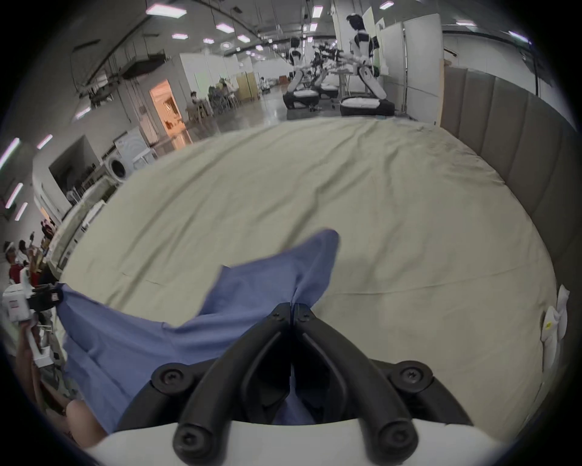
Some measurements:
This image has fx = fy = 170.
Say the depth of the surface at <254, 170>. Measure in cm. 38.7 cm
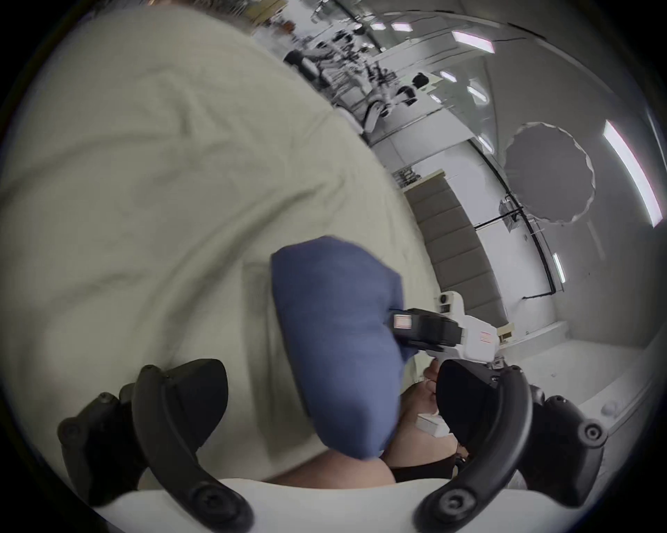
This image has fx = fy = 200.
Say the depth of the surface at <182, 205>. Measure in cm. 10.2 cm
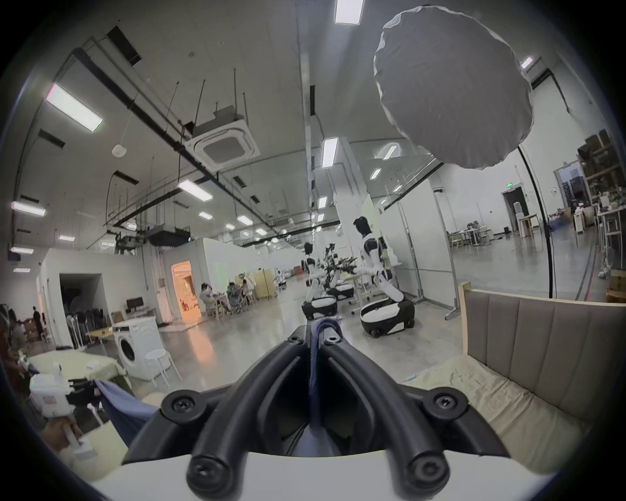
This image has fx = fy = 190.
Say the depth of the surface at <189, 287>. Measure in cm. 648.7 cm
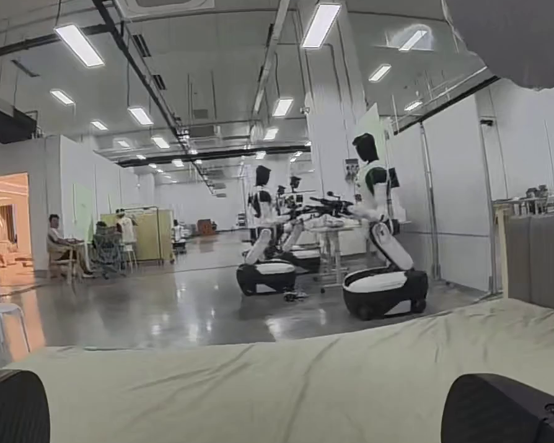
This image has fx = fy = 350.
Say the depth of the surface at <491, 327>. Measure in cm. 103.2 cm
